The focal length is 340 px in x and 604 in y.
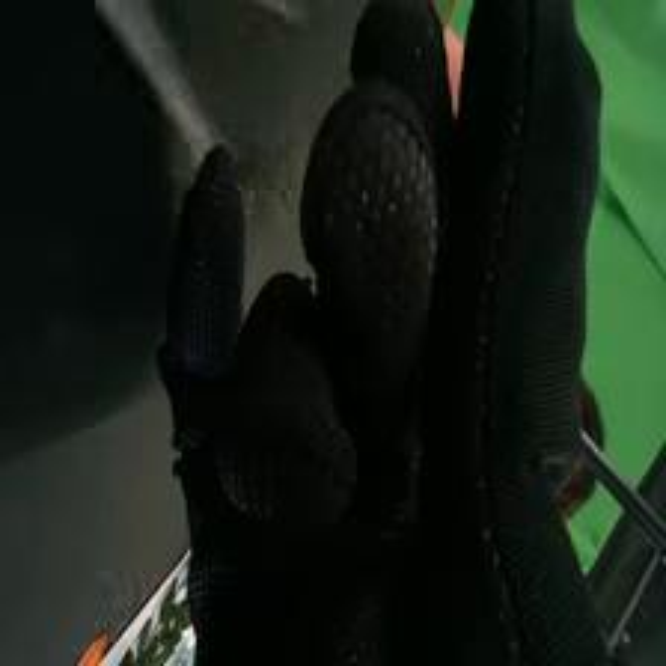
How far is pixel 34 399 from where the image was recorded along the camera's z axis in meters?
0.11

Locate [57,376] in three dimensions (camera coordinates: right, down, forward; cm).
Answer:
(-9.4, 0.9, 11.2)

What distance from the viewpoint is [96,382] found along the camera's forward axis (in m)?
0.12

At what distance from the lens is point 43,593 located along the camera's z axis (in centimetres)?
12.8

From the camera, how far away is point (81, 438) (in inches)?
4.88

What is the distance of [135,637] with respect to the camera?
0.605ft

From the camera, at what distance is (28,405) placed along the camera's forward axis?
107mm

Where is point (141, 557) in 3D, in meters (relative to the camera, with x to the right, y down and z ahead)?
(-0.099, 0.065, 0.169)

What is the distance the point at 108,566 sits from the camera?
0.15m

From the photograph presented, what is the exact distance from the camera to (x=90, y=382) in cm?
12.2

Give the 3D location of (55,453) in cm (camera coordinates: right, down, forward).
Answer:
(-9.9, 2.4, 11.7)

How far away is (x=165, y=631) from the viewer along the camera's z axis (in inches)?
8.41
